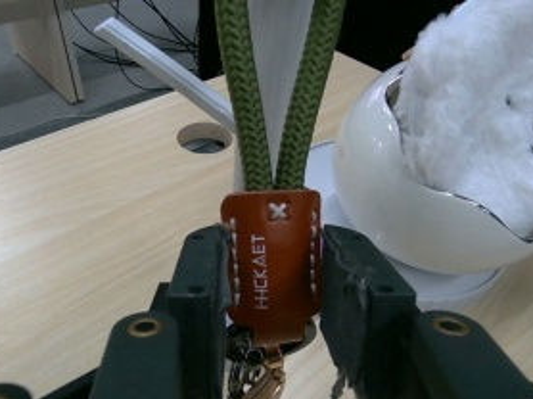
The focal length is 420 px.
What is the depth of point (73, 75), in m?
1.513
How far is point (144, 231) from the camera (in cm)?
28.8
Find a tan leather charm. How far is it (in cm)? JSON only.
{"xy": [271, 217], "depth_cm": 9.4}
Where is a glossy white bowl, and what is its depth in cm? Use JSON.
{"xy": [426, 225], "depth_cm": 20.9}
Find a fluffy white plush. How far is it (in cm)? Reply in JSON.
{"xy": [522, 106], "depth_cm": 20.6}
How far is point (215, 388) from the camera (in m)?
0.078
